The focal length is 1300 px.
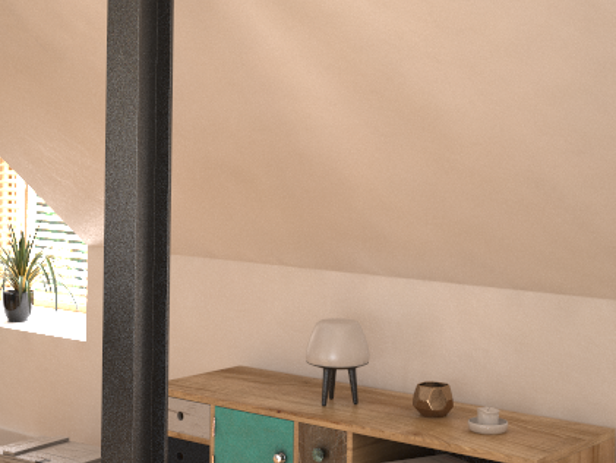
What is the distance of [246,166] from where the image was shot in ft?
16.3

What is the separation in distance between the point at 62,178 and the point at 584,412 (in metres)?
2.50

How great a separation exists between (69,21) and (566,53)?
1895 millimetres

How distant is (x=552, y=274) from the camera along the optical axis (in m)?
4.65

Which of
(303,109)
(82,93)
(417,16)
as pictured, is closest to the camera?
(417,16)

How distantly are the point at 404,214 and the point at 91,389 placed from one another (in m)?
2.29

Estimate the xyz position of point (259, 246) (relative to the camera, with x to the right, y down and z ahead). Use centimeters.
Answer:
(-20, 6, 550)

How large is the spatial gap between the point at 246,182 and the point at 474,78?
56.4 inches

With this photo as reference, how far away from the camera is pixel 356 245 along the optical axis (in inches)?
201

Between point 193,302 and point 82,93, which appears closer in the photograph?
point 82,93

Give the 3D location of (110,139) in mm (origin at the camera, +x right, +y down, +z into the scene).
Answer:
(-565, -263, 3706)

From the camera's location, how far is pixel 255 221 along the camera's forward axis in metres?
5.32

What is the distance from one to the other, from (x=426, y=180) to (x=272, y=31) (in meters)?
0.79

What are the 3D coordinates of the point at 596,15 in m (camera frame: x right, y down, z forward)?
(0.77, -0.57, 3.40)

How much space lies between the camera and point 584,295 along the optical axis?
15.3ft

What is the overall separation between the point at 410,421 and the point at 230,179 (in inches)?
46.3

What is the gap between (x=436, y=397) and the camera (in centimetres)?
472

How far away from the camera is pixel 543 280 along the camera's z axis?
4.71 m

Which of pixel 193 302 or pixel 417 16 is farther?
pixel 193 302

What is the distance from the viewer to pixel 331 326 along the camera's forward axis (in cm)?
487

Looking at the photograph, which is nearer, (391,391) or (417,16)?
(417,16)

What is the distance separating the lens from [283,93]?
440 centimetres

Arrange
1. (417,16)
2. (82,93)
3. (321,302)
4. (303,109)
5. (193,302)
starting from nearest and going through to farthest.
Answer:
(417,16) < (303,109) < (82,93) < (321,302) < (193,302)
